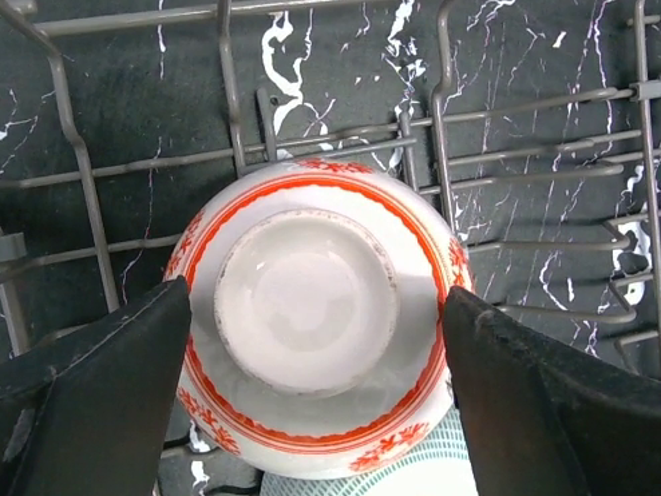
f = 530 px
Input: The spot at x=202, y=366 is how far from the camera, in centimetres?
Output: Roughly 14.9cm
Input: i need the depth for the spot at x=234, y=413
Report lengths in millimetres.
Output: Roughly 149mm
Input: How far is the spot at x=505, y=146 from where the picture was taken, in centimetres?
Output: Roughly 23.2cm
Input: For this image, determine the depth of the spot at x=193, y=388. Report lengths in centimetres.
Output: Roughly 15.4cm
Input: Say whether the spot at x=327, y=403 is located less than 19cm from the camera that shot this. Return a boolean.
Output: True
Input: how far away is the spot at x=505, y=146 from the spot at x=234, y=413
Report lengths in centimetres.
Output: Roughly 16.2cm
